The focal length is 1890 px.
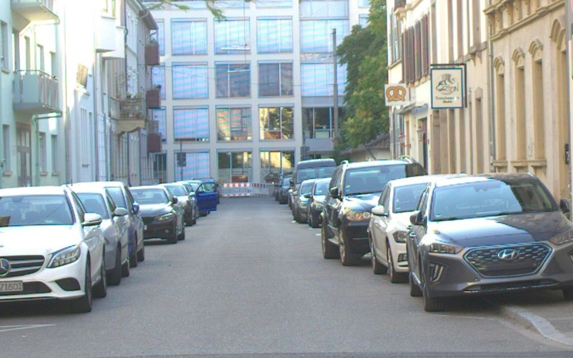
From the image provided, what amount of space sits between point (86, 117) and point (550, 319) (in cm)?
4903

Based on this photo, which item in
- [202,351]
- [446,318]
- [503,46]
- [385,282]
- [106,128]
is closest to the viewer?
[202,351]

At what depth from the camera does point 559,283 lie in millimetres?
20098

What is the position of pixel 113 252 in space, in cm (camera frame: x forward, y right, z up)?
(2258, -206, -87)

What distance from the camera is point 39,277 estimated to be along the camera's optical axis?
20729 millimetres

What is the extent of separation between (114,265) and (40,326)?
3.12 meters

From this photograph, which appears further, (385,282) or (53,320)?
(385,282)

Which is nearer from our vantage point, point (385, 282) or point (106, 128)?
point (385, 282)

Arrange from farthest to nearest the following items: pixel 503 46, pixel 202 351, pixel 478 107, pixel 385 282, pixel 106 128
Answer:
1. pixel 106 128
2. pixel 478 107
3. pixel 503 46
4. pixel 385 282
5. pixel 202 351

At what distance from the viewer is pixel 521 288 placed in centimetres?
2018

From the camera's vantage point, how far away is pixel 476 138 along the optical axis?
161 feet

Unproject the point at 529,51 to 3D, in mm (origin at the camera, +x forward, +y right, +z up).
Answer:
(38604, 4975, 2589)

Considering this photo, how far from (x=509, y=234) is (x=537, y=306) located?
845 millimetres

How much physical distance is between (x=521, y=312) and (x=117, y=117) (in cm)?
6014

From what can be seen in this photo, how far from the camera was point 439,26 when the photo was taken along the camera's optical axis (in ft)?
193

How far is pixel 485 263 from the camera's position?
20.0 metres

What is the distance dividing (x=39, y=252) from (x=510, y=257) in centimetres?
520

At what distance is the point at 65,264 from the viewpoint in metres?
20.9

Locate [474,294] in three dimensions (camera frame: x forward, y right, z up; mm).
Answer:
(19991, 1984, -1213)

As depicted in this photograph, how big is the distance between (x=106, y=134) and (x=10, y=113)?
2460cm

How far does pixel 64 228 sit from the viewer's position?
22.0m

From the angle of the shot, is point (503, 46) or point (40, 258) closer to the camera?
point (40, 258)

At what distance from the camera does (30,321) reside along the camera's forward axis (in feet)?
68.1
